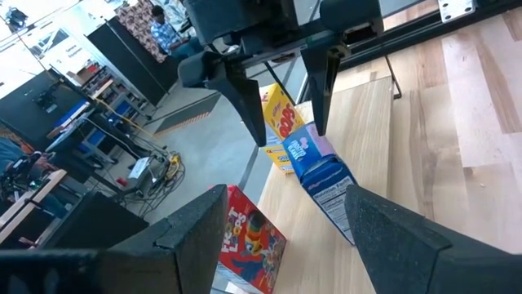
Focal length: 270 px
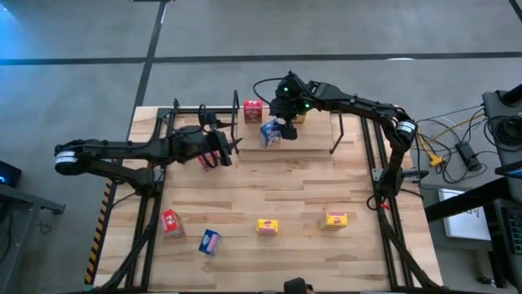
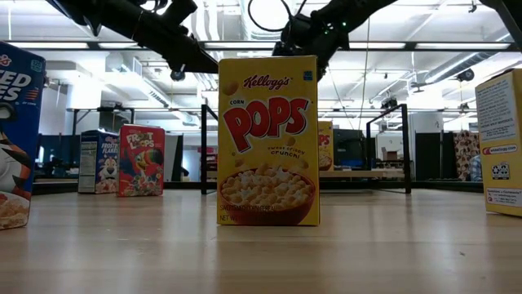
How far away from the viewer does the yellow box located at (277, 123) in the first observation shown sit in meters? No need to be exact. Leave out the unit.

0.4

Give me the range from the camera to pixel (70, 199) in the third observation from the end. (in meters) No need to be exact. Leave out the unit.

2.4

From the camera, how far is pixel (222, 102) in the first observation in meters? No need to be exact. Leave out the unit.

3.5

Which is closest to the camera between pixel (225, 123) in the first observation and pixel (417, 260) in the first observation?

pixel (417, 260) in the first observation

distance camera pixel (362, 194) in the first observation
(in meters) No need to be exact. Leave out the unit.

0.1

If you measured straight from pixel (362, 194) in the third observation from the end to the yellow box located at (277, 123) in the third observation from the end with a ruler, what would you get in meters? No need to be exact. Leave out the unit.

0.3

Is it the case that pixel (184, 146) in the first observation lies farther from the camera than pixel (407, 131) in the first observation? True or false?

True.

